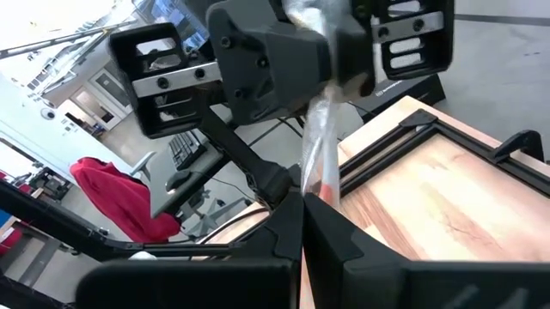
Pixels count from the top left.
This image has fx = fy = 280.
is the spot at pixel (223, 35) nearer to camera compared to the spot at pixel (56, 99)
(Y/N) Y
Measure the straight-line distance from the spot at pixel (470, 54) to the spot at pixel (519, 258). About 2.22 metres
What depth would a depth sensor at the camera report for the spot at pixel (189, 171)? About 1.06 metres
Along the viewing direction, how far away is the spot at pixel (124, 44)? About 0.14 metres
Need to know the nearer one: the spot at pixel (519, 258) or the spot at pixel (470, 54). The spot at pixel (519, 258)
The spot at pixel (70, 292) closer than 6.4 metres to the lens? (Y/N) Y
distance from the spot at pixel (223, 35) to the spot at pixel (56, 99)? About 5.39 metres
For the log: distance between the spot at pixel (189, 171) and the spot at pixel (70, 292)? About 3.21 metres
